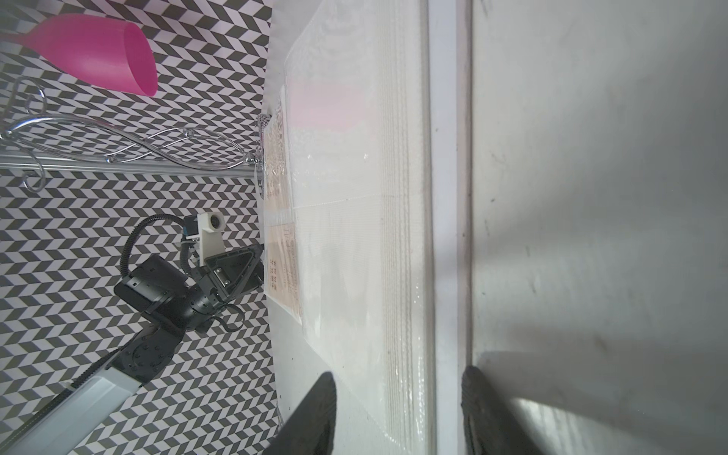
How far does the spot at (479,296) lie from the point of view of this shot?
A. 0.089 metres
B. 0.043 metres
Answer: A
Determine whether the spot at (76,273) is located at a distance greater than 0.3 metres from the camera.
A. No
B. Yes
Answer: B
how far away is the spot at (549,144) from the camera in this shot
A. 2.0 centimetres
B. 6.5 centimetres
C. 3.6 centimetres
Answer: B
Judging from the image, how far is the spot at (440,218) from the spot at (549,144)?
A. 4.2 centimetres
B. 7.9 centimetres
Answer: A
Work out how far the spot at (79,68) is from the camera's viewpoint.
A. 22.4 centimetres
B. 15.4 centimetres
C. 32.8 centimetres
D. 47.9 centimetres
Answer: C
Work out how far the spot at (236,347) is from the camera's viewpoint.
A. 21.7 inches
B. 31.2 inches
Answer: B
